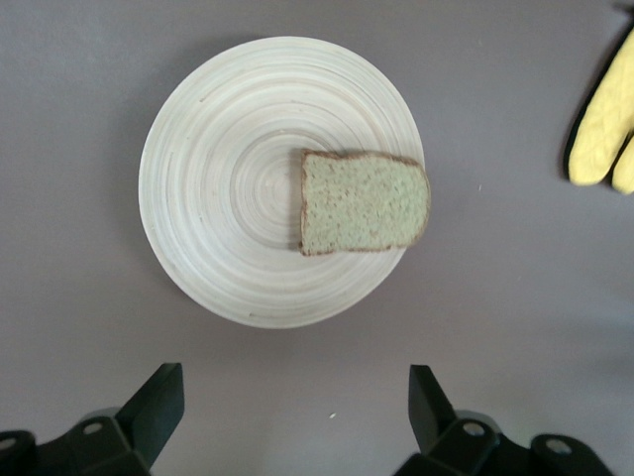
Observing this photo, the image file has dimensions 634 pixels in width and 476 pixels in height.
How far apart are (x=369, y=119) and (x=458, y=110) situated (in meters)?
0.138

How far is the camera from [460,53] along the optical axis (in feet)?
1.474

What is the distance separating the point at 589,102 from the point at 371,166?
364 millimetres

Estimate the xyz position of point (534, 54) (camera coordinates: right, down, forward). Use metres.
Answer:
(0.272, -0.239, 0.482)

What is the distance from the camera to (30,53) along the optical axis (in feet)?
1.047

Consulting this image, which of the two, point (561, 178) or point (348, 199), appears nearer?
point (348, 199)

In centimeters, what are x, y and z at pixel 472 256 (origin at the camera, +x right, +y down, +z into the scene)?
(22.3, 2.1, 56.2)

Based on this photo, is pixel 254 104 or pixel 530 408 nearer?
pixel 254 104

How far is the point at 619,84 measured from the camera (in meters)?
0.524

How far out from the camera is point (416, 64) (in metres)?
0.438

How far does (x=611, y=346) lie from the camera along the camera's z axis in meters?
0.772

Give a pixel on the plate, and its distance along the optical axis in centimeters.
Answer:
(218, 198), 39.9 centimeters

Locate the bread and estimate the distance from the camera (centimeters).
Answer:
(364, 202), 42.5 centimeters

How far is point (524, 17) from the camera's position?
1.513 feet

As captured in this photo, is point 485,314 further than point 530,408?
No

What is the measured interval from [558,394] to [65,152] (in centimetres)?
91.2

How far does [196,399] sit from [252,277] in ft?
0.617

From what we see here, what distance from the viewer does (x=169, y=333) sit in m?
0.447

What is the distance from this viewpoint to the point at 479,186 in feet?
1.722
